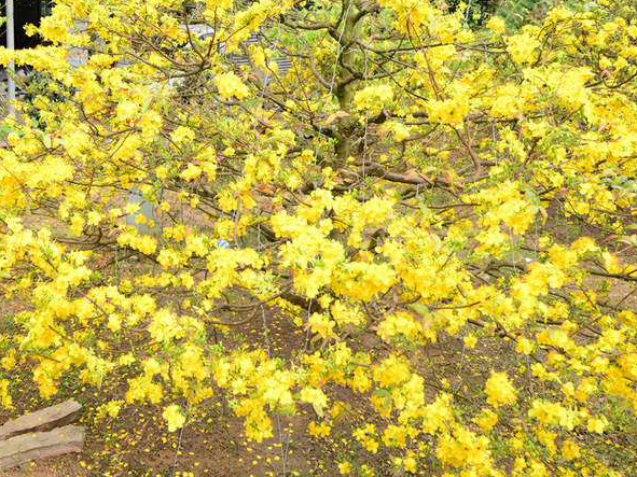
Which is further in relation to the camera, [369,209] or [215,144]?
[215,144]

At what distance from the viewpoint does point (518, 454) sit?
104 inches

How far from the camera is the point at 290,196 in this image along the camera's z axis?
2.78 metres

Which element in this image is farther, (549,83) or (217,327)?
(217,327)

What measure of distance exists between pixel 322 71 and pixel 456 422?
2.19m

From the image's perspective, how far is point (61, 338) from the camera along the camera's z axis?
2418 millimetres

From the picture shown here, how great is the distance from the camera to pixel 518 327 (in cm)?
243

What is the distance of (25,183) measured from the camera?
240 cm

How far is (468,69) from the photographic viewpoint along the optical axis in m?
3.57

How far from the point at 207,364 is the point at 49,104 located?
7.00ft

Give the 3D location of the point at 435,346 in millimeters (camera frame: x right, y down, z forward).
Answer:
(817, 774, 4730)

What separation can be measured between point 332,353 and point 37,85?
9.82 ft

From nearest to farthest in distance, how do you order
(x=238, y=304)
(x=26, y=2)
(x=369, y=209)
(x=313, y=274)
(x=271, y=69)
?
(x=313, y=274)
(x=369, y=209)
(x=271, y=69)
(x=238, y=304)
(x=26, y=2)

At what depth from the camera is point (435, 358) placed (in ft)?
14.6

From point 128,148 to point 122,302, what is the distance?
66cm

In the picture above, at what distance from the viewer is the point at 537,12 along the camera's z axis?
7800 mm

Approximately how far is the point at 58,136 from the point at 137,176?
402mm

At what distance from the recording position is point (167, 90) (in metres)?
2.47

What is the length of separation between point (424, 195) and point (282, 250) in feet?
4.64

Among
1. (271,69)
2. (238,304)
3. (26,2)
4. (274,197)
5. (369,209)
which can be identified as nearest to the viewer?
(369,209)

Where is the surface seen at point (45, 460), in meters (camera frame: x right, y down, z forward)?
(-1.40, 1.14, 3.07)

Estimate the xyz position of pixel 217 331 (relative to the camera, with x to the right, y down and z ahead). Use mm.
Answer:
(-582, 523, 3503)

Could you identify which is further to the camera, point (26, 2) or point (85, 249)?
point (26, 2)
